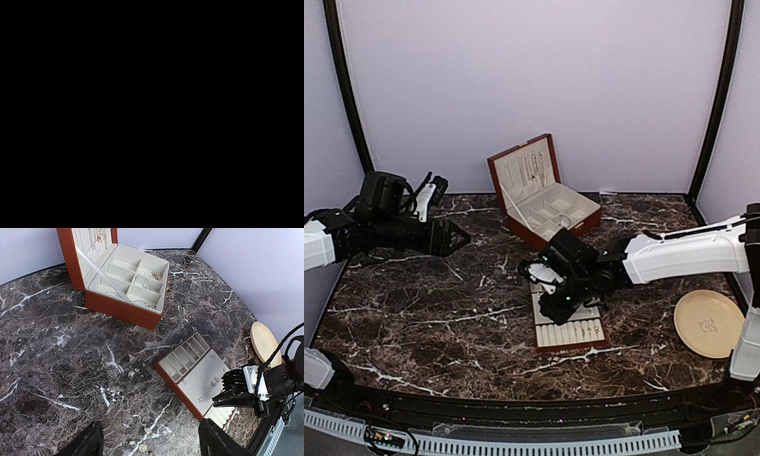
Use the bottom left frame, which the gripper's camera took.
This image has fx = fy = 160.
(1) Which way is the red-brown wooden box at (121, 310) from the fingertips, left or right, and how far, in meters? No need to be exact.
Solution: left 0.06
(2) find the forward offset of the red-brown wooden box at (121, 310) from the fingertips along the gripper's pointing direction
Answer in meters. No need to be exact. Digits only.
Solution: 0.28
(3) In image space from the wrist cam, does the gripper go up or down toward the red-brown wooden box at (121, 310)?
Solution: up
